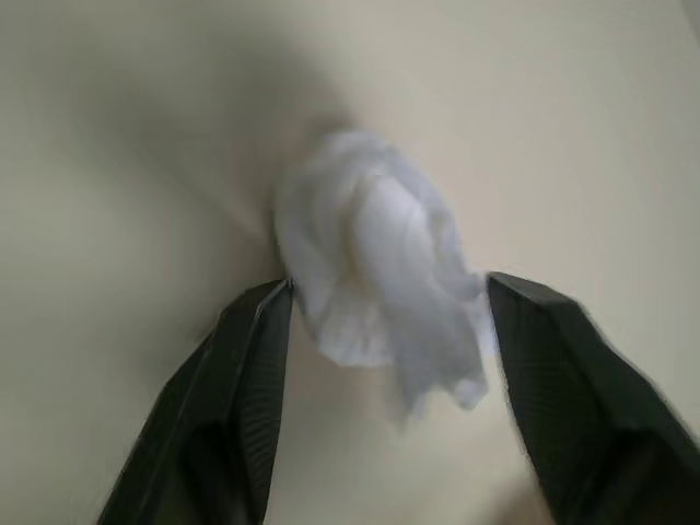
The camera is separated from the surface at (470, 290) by 98 mm.
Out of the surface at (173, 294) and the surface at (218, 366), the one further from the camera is the surface at (173, 294).
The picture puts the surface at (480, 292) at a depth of 100 mm.
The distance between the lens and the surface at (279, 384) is 81 mm.
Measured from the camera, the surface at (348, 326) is 97 mm away.
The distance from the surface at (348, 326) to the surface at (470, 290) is 29 mm.
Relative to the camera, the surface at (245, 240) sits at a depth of 98 mm.
